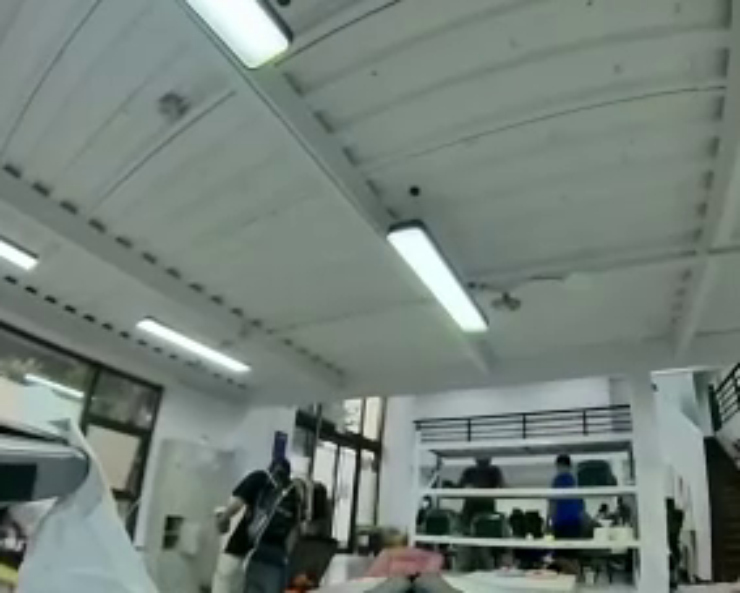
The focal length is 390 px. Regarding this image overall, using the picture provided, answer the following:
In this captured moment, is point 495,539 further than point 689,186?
Yes

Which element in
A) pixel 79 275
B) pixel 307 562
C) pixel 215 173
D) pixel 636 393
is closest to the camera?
pixel 215 173

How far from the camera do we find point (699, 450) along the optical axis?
3801mm

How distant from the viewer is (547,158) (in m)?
1.905

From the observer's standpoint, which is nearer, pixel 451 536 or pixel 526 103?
pixel 526 103

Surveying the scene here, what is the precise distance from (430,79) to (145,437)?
517.3 cm

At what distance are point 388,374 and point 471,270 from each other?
2.204 m

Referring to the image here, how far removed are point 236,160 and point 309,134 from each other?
0.562 metres

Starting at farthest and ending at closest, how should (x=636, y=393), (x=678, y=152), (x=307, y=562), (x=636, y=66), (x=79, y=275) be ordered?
(x=79, y=275), (x=636, y=393), (x=307, y=562), (x=678, y=152), (x=636, y=66)

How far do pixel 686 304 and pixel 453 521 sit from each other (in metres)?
2.675

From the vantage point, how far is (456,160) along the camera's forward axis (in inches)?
79.90

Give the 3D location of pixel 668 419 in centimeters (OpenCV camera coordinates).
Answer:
(426.8, 158.8, 452.1)

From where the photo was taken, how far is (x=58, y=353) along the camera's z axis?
4.114 m

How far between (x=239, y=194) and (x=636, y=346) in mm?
3566

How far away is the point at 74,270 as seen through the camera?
130.78 inches

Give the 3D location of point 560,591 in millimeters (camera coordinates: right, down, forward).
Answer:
(1184, 1809, 1830)

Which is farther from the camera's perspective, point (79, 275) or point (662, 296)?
point (79, 275)

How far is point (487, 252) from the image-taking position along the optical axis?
261.4 cm

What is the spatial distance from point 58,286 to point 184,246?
6.196 feet

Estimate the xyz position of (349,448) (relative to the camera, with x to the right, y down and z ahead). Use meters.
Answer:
(-0.444, 2.899, 7.219)

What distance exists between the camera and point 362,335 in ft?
12.815

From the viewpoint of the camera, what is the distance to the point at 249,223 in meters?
2.629

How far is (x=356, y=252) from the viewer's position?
2769 mm
